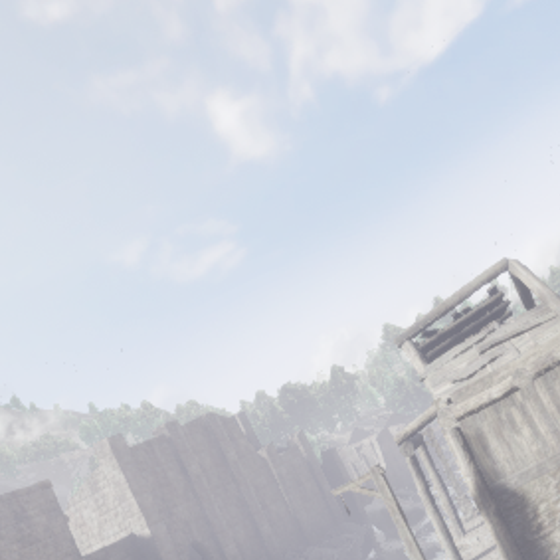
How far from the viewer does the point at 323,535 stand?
166 feet

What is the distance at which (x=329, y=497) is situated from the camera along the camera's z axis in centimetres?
5344

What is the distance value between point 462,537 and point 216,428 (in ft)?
82.3

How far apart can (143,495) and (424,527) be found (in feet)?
63.3

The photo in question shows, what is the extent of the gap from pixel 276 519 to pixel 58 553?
18642 mm

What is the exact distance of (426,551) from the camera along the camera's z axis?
34633 mm

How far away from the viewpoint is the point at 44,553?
32.5m

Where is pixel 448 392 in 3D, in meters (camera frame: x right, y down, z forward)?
(5.14, 3.45, 18.36)

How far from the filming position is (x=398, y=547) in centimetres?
4041

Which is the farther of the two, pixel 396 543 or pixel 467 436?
pixel 396 543

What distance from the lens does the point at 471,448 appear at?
57.3 ft

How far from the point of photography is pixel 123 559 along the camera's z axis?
37003 millimetres

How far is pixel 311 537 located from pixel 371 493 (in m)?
35.7

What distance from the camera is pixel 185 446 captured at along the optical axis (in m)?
43.9

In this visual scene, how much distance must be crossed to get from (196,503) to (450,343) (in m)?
25.4

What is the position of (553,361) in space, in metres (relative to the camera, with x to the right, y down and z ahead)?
(7.85, 2.34, 17.05)

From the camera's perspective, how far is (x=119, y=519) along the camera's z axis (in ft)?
130

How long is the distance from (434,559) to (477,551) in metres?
10.1

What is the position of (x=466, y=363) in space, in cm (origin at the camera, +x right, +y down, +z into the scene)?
(590, 265, 1910)
